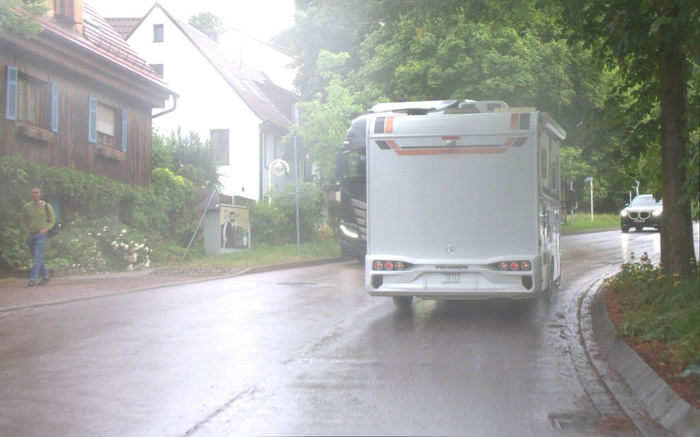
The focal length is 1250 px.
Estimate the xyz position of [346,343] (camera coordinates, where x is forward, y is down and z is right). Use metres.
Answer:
(13.28, 1.37, -0.01)

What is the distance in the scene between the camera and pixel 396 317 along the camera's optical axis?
15.5m

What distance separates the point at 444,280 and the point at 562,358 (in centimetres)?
321

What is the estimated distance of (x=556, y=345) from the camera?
13257 mm

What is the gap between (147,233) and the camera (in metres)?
31.2

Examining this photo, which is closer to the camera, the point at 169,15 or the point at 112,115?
the point at 112,115

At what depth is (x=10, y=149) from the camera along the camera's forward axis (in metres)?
26.3

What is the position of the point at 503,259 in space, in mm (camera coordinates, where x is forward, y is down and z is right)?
(15219, 552, 1902)

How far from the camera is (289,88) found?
2234 inches

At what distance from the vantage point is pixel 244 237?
35.0 metres

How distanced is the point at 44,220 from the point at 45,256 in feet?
2.21

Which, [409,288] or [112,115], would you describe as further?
[112,115]

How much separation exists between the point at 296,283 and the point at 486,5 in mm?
7213

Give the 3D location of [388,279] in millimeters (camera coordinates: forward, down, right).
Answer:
(15516, 809, 500)

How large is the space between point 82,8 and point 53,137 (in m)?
4.17

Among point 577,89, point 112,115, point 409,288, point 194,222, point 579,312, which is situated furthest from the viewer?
point 577,89

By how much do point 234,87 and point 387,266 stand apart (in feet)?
110

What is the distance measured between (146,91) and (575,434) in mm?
26577

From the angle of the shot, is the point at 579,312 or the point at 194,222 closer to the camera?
the point at 579,312

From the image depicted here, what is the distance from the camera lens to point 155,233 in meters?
31.6

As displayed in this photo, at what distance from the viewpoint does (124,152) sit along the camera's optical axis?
3228 cm

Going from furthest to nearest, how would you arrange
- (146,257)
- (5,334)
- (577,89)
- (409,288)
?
(577,89)
(146,257)
(409,288)
(5,334)

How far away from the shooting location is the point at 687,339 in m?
10.8
